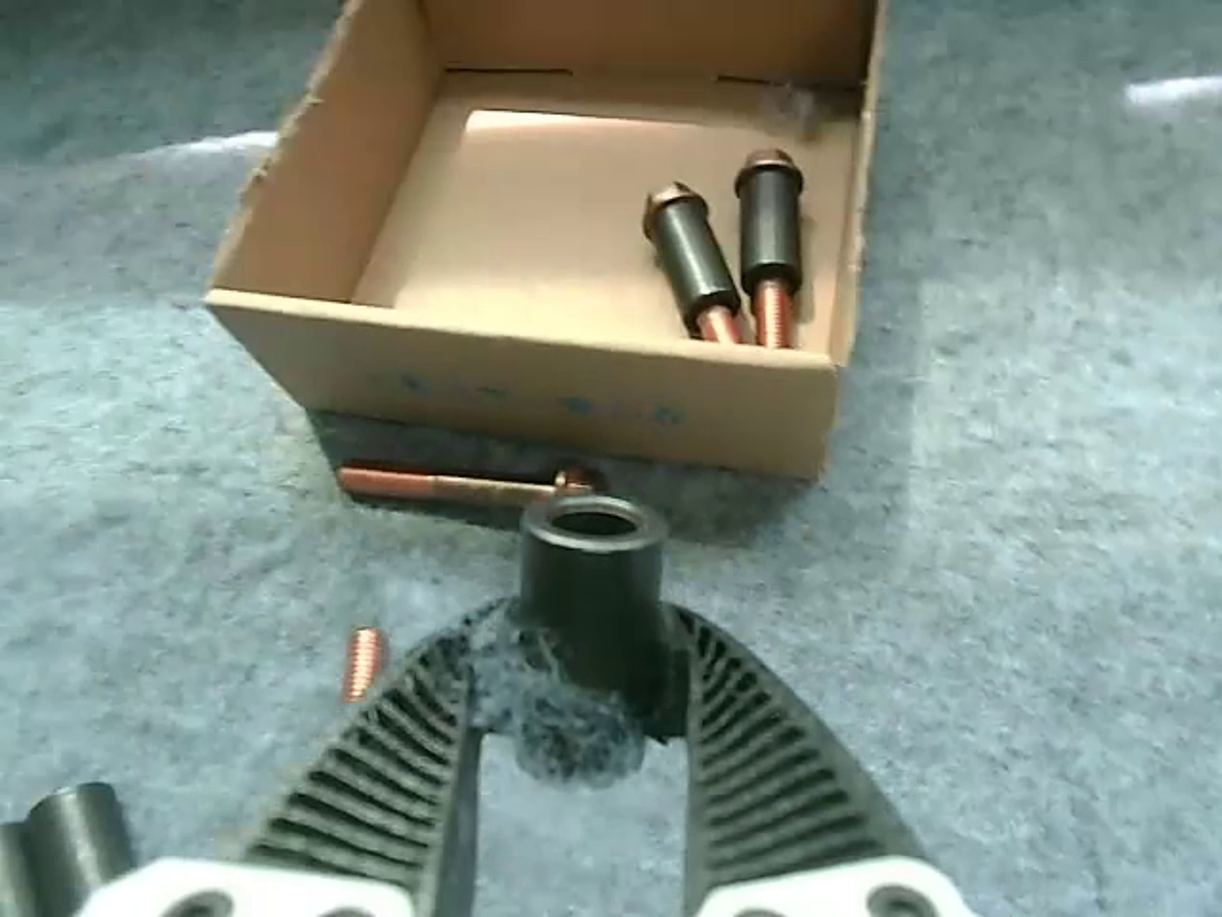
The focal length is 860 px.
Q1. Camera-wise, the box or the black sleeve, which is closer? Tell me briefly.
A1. Going with the black sleeve.

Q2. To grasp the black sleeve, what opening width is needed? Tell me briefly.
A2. My estimate is 1.7 cm.

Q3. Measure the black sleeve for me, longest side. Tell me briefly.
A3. 2.5 cm.

